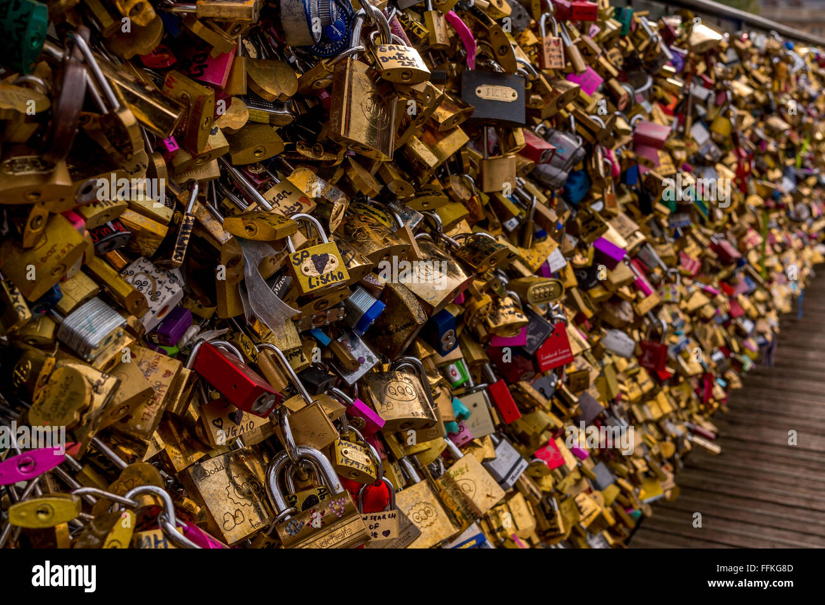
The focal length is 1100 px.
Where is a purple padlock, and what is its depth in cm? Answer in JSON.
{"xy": [360, 412], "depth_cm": 71.8}
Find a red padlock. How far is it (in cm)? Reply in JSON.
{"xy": [233, 377], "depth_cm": 63.1}
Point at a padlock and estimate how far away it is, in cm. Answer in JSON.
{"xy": [370, 115], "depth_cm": 70.5}
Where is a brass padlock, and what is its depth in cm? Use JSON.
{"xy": [319, 518], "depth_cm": 65.6}
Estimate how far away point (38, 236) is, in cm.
56.7
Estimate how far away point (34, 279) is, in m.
0.567
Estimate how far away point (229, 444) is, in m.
0.665
